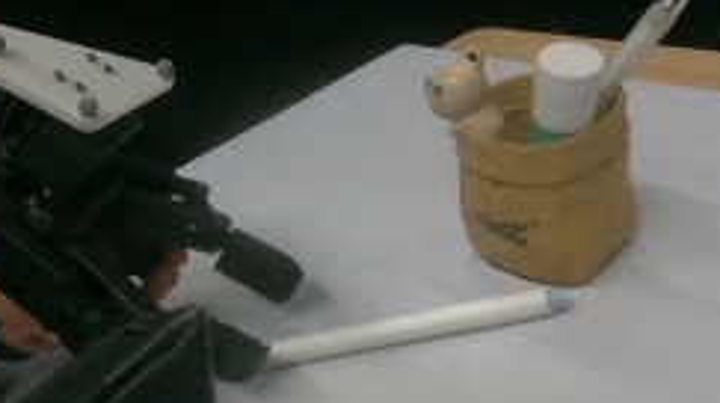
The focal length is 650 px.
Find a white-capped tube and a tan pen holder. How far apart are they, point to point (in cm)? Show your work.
White-capped tube: pixel (528, 306), depth ≈ 28.8 cm
Tan pen holder: pixel (546, 194), depth ≈ 27.2 cm
Offset across the image ≈ 4.8 cm
Depth offset = 28.8 - 27.2 = 1.6 cm
Total distance = √(offset across the image² + depth offset²) = √(4.8² + 1.6²) = 5.1 cm
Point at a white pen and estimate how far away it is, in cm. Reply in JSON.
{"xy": [659, 16], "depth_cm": 25.3}
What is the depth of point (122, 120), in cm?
25.9
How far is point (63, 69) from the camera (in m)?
0.24
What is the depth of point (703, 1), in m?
1.44
